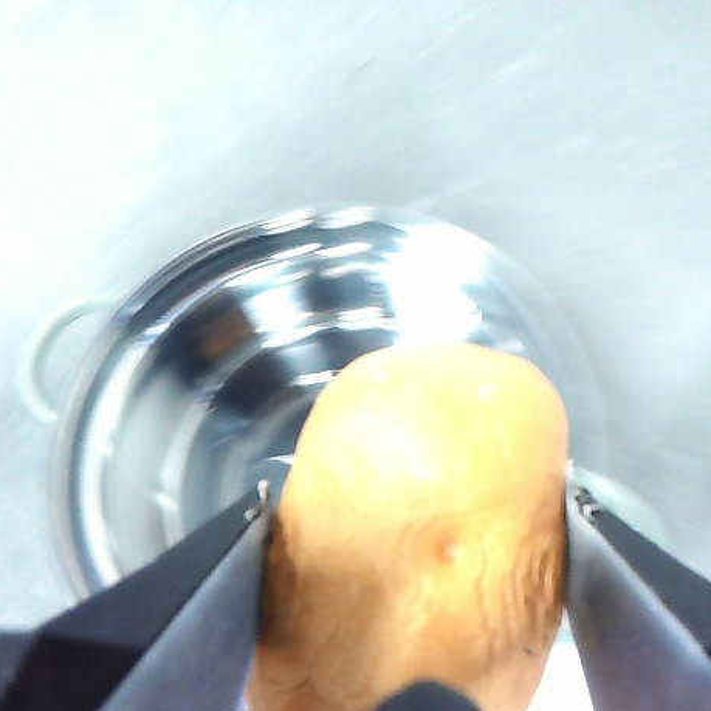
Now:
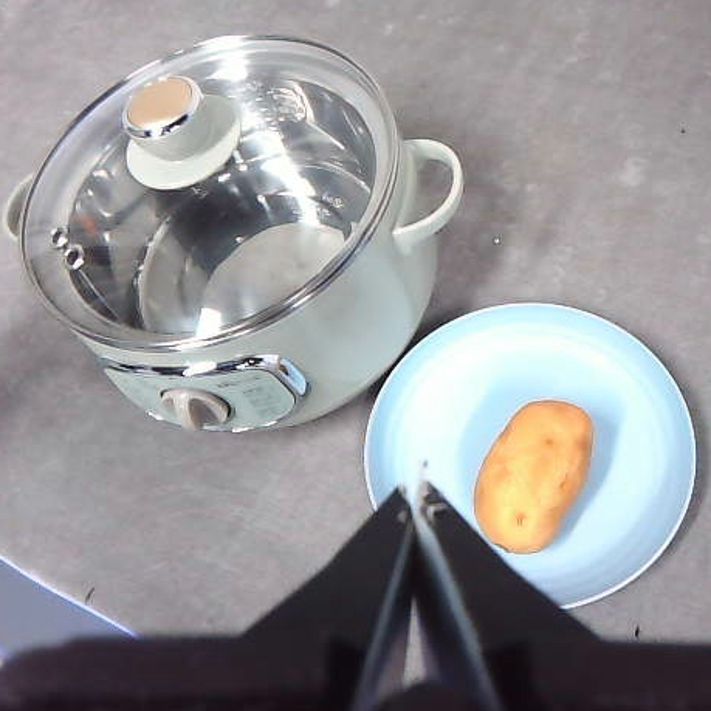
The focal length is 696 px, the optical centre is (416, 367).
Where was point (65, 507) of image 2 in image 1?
hidden
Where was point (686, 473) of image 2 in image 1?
out of view
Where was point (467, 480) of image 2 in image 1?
out of view
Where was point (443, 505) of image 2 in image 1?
on the gripper
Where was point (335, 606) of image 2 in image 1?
on the gripper
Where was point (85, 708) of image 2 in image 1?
on the gripper
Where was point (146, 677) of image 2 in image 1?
on the gripper
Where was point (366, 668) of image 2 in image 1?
on the gripper
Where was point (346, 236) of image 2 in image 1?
hidden
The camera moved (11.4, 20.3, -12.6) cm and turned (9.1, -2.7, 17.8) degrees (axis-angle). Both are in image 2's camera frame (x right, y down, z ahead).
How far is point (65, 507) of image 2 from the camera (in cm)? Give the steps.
Match in image 1: hidden, so can't triangulate
Depth: about 50.1 cm
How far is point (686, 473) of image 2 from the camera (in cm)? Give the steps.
Match in image 1: out of view, so can't triangulate
Depth: about 40.5 cm
